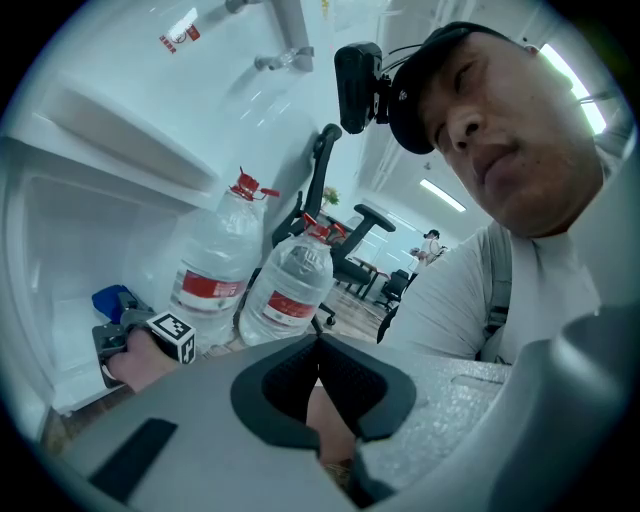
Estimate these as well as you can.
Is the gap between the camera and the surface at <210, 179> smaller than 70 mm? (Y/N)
N
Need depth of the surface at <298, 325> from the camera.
roughly 526 mm
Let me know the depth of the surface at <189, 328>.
roughly 199 mm
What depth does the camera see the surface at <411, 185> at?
roughly 3718 mm
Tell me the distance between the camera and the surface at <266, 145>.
roughly 574 mm
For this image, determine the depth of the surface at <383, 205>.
roughly 4123 mm
